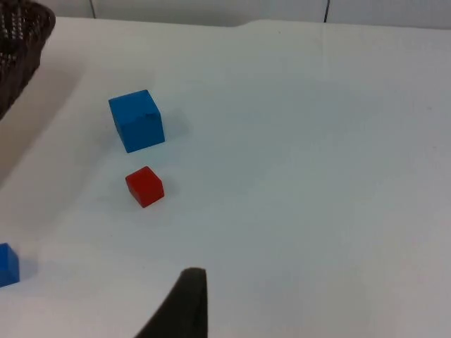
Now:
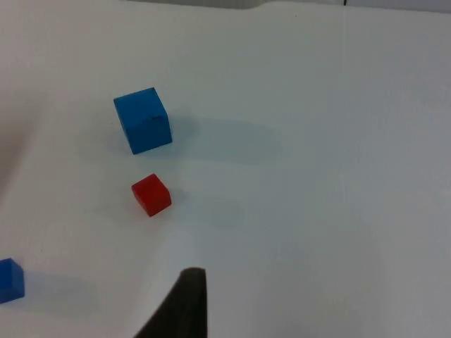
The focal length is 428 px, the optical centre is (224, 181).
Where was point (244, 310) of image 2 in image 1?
[235, 290]
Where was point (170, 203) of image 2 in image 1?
[162, 195]
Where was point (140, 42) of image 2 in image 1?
[134, 57]
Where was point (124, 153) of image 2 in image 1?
[118, 153]
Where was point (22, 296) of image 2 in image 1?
[18, 281]
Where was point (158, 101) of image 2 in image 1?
[151, 101]
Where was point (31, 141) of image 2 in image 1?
[29, 143]
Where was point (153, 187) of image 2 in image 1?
[146, 178]
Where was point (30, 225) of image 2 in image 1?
[27, 217]
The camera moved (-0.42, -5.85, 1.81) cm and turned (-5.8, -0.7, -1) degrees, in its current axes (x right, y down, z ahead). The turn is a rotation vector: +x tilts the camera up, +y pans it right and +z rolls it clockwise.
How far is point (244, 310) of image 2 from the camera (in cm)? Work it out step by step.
In image 1: (235, 290)
Lens distortion: small
With the camera's turn undone = (235, 290) rotated by (5.8, 0.7, 1) degrees = (238, 245)
Shift in y = 245 - 310 = -65 px
Pixels from centre = 245 - 181 = 64 px
Depth = (focal length × move down - pixels from centre × move ahead) / shift = (428 × (-5.85) - 64 × 1.81) / (-65) = (-2503.8 - 115.84) / (-65) = -2619.64 / (-65) = 40.3 cm
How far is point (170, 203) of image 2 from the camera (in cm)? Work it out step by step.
In image 1: (162, 195)
Lens distortion: small
With the camera's turn undone = (162, 195) rotated by (5.8, 0.7, 1) degrees = (167, 151)
Shift in y = 151 - 203 = -52 px
Pixels from centre = 151 - 181 = -30 px
Depth = (focal length × move down - pixels from centre × move ahead) / shift = (428 × (-5.85) - (-30) × 1.81) / (-52) = (-2503.8 - (-54.3)) / (-52) = -2449.5 / (-52) = 47.1 cm
